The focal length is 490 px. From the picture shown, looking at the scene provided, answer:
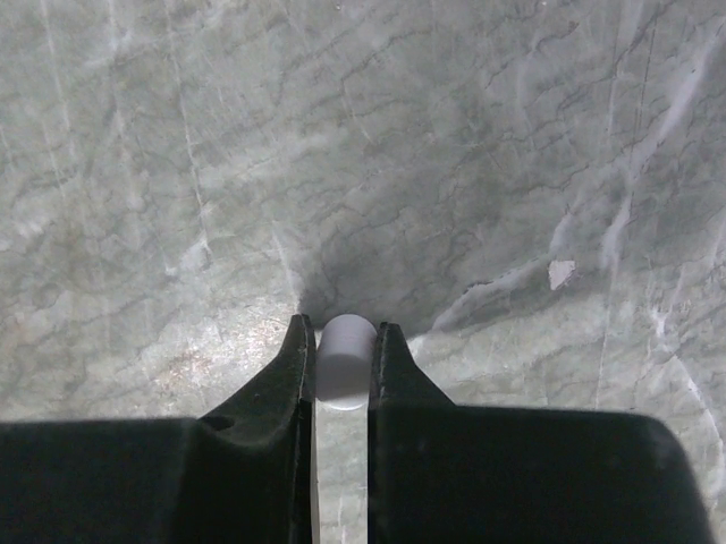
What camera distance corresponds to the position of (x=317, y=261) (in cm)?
14.6

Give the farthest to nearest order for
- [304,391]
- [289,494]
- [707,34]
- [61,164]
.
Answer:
[61,164] → [707,34] → [304,391] → [289,494]

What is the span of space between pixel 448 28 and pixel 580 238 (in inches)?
2.68

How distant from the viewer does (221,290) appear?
0.497 ft

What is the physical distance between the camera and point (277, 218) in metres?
0.14

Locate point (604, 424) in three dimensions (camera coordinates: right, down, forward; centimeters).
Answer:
(1.7, 1.0, 3.3)

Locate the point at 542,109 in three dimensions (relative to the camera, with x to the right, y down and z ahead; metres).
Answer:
(0.047, -0.043, 0.127)

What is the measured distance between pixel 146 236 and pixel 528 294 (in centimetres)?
11.4

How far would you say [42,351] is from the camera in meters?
0.16

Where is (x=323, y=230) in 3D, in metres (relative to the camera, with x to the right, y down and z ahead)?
(-0.011, -0.012, 0.142)

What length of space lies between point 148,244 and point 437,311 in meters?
0.09

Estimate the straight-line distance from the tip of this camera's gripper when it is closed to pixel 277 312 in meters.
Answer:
0.03

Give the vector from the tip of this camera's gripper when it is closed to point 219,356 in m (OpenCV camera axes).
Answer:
(-0.045, 0.009, 0.011)

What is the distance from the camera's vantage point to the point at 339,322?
5.88 inches

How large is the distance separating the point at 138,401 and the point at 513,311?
128mm

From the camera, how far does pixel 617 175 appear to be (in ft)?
0.43

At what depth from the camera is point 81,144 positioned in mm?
136

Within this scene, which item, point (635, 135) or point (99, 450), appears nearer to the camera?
point (99, 450)

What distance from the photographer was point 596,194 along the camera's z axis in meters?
0.14

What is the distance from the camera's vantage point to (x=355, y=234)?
142 mm

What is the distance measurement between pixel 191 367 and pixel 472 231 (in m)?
0.10

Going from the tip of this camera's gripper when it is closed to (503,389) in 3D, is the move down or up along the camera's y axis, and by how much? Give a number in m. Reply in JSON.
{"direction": "down", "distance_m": 0.021}

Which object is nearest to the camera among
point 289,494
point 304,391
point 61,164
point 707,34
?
point 289,494

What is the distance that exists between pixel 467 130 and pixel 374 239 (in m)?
0.04

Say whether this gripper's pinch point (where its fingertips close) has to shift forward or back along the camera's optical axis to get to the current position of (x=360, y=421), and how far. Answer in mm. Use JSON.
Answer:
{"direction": "forward", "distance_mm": 19}

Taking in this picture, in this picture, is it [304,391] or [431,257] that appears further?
[431,257]
